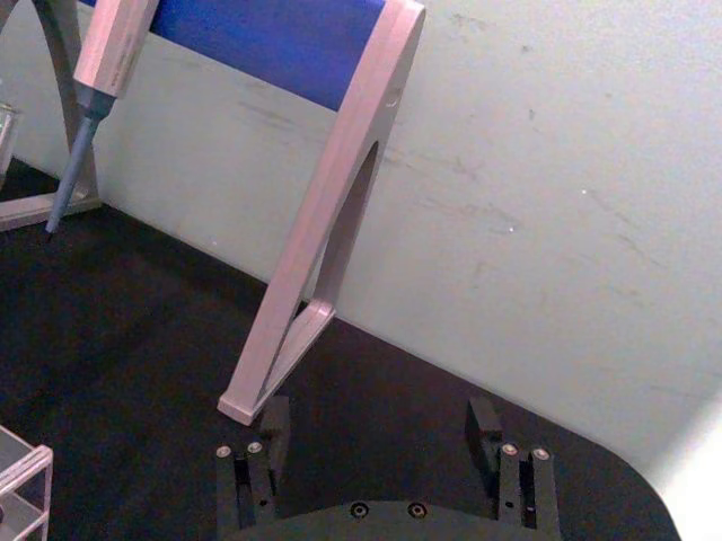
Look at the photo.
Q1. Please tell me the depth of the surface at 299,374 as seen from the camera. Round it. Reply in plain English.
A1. In camera coordinates, the surface at 299,374 has a depth of 36 centimeters.

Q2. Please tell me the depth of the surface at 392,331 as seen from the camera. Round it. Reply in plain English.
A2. In camera coordinates, the surface at 392,331 has a depth of 45 centimeters.

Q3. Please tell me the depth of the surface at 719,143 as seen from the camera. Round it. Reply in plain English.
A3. In camera coordinates, the surface at 719,143 has a depth of 32 centimeters.

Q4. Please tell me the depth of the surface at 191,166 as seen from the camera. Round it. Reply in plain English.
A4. In camera coordinates, the surface at 191,166 has a depth of 45 centimeters.

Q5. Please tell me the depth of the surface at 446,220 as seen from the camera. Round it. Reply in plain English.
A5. In camera coordinates, the surface at 446,220 has a depth of 39 centimeters.

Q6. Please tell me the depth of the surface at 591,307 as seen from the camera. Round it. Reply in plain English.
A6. In camera coordinates, the surface at 591,307 has a depth of 39 centimeters.

